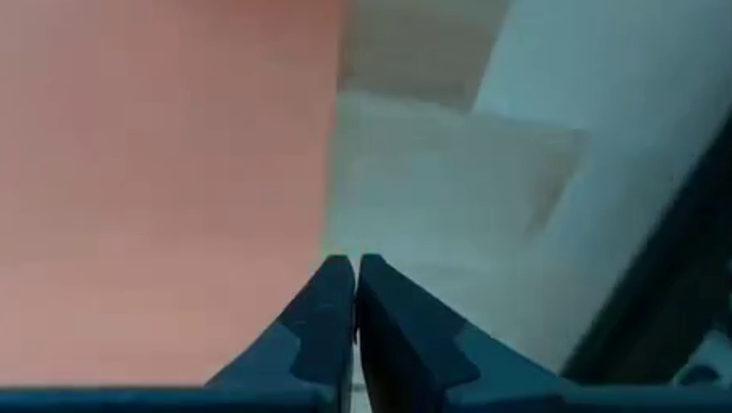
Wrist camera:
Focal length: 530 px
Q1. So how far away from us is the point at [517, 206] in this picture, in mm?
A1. about 137 millimetres

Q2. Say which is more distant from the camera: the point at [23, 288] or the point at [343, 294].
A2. the point at [23, 288]

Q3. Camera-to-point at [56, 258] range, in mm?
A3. about 124 millimetres

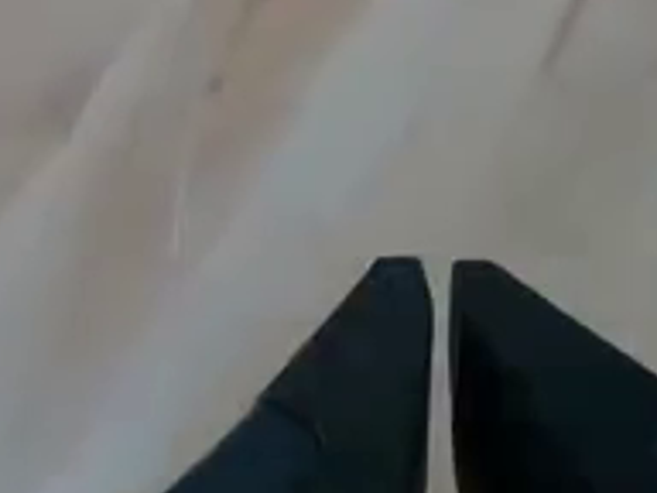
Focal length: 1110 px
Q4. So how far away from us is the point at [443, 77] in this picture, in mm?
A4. about 255 millimetres

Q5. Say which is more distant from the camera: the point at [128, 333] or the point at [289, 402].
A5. the point at [128, 333]

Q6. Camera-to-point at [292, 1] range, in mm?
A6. about 256 millimetres

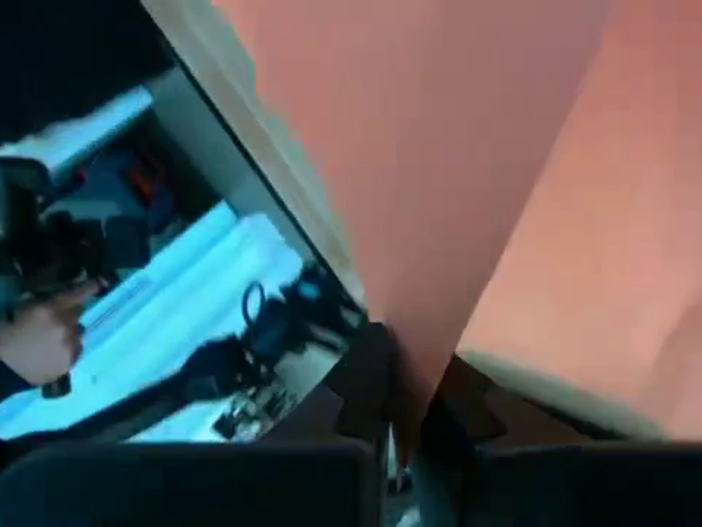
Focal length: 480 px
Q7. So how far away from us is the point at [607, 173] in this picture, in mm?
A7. about 175 millimetres

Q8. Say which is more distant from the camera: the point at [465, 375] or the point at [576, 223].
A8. the point at [576, 223]

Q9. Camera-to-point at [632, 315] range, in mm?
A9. about 217 millimetres

